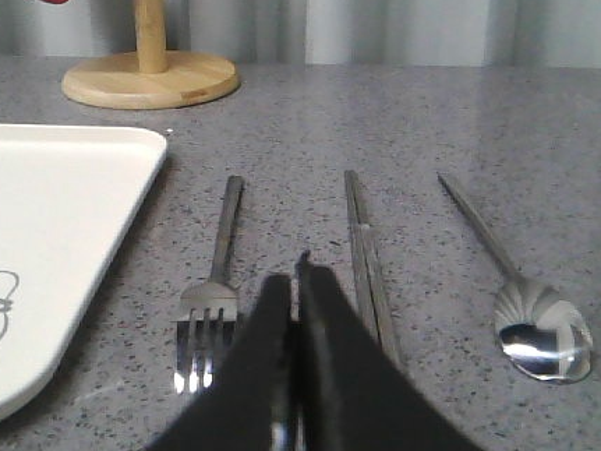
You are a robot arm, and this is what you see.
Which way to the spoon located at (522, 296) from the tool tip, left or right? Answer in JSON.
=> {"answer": "right"}
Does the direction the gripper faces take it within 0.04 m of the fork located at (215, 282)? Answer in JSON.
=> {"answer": false}
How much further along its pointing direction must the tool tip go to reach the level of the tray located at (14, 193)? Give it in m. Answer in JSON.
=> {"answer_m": 0.258}
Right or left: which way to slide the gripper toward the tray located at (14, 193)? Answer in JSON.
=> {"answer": "left"}
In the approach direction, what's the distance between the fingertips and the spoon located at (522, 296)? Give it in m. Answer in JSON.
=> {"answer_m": 0.156}
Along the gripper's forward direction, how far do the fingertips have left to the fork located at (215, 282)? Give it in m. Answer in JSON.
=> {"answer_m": 0.162}
